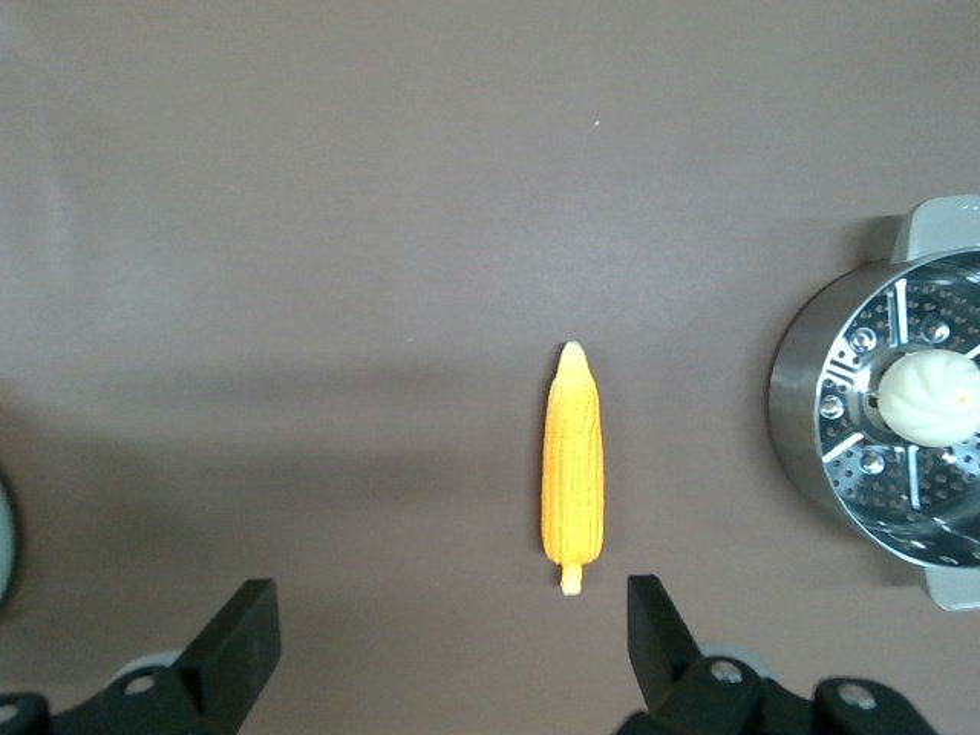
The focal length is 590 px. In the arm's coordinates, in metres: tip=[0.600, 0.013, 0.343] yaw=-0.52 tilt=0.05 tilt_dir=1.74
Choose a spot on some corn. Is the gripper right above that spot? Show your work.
Corn: pixel (573, 473)
Spot straight below the gripper: (489, 408)
Error right in the picture ≈ 0.066 m
Error up in the picture ≈ -0.047 m
Picture right, in the arm's axes = (cos(yaw), sin(yaw)) = (cos(-0.52), sin(-0.52)) = (0.868, -0.497)
Picture up, in the arm's axes = (-sin(yaw), cos(yaw)) = (0.497, 0.868)
Move = error right * picture right + error up * picture up = 0.066 * (0.868, -0.497) + (-0.047) * (0.497, 0.868) = (0.034, -0.074) m
Goal = tip + move = (0.600, 0.013) + (0.034, -0.074) = (0.634, -0.061) m
Length of the move = sqrt(0.034^2 + (-0.074)^2) = 0.081 m
Lined up (within 0.02 m)? 0.081 >= 0.02, so no
